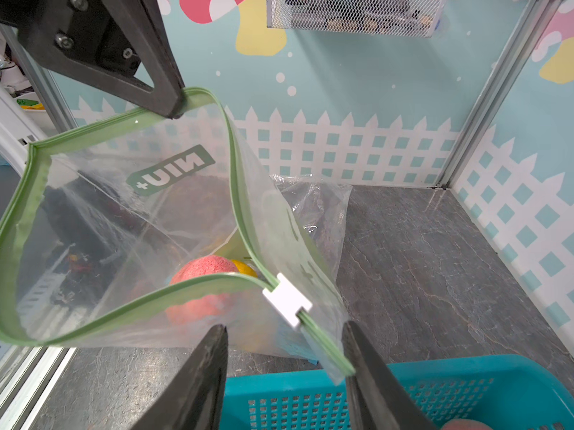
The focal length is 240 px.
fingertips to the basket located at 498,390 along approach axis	0.09 m.
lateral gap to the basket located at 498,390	Right by 0.23 m.
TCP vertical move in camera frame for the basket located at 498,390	Down.
